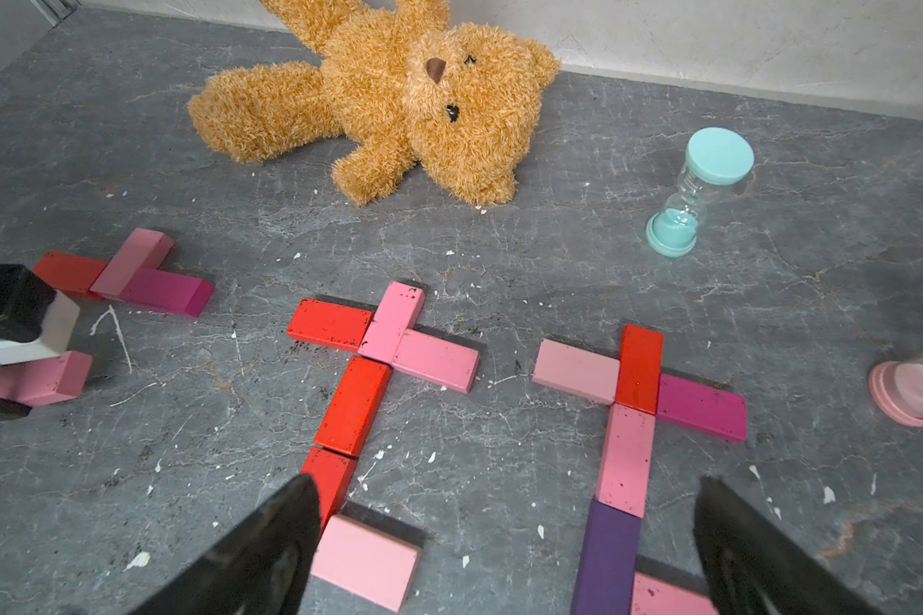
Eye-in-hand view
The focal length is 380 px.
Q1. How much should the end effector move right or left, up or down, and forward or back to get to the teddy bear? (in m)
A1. 0.065 metres to the left, 0.077 metres up, 0.261 metres forward

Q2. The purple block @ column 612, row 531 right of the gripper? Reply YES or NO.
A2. YES

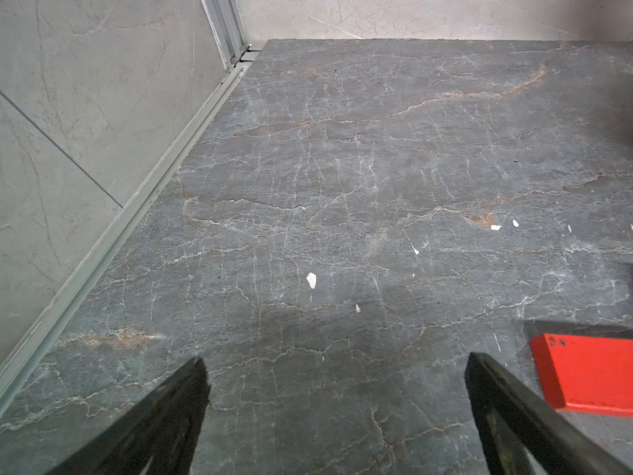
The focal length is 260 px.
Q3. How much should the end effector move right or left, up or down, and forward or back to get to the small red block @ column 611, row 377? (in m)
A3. 0.125 metres to the right, 0.024 metres down, 0.017 metres forward

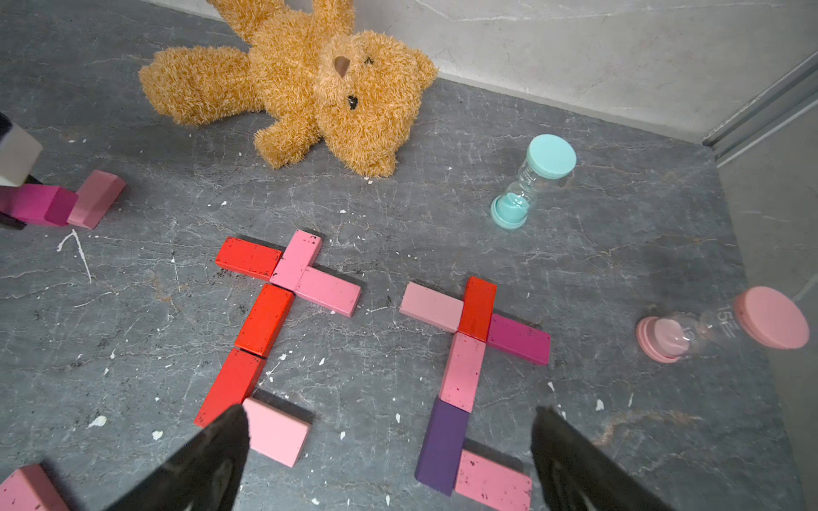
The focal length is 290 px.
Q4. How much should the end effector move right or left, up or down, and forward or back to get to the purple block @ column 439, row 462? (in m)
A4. 0.036 metres to the right, 0.160 metres down, 0.078 metres forward

